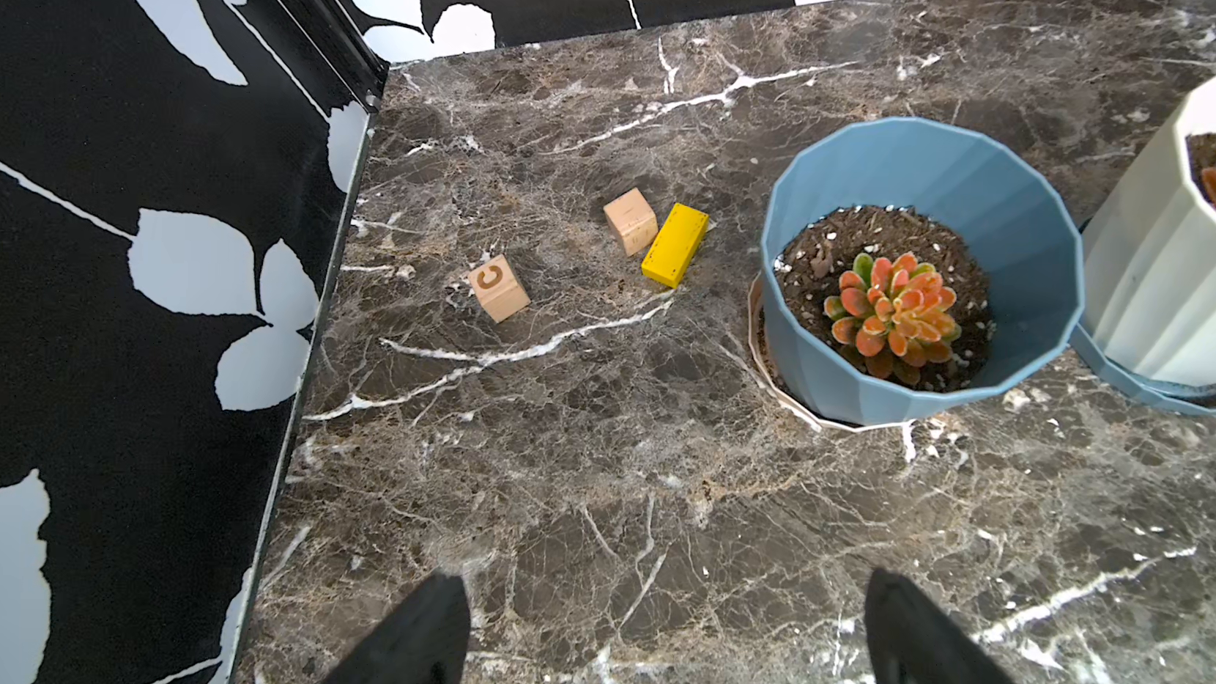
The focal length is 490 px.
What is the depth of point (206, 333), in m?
0.351
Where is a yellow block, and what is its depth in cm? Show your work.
Position in the image: (684, 229)
Edge pixels: (656, 280), (694, 210)
Span in pixels = √((694 − 656)² + (280 − 210)²) = 80 px
Real span ≈ 6.0 cm
Distance from the camera = focal length × real span ÷ span in pixels = 490 × 6.0 ÷ 80 = 36.8 cm
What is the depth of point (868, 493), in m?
0.298
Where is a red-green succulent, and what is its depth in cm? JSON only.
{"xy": [894, 326], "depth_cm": 24.1}
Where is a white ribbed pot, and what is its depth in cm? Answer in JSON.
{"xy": [1197, 314], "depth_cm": 23.8}
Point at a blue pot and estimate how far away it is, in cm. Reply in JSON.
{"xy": [894, 161], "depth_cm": 26.9}
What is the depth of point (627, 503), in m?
0.312
